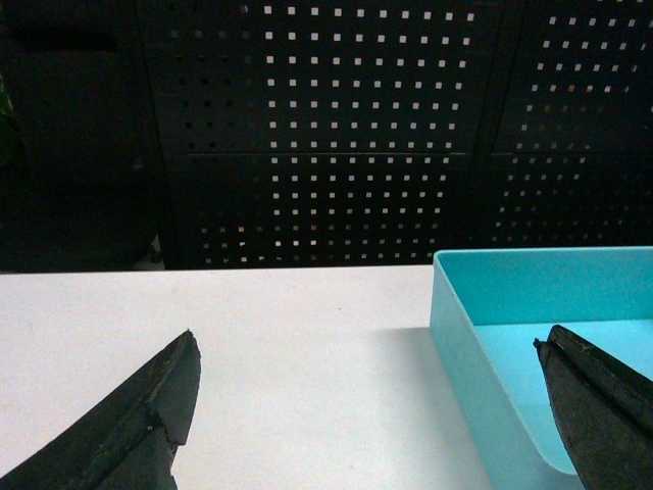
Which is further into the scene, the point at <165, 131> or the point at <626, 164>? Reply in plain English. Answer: The point at <626, 164>.
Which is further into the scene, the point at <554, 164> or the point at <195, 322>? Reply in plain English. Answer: The point at <554, 164>.
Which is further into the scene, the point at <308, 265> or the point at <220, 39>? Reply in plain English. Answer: The point at <308, 265>.
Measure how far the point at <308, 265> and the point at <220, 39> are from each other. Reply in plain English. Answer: Best guess: 17.7 in.
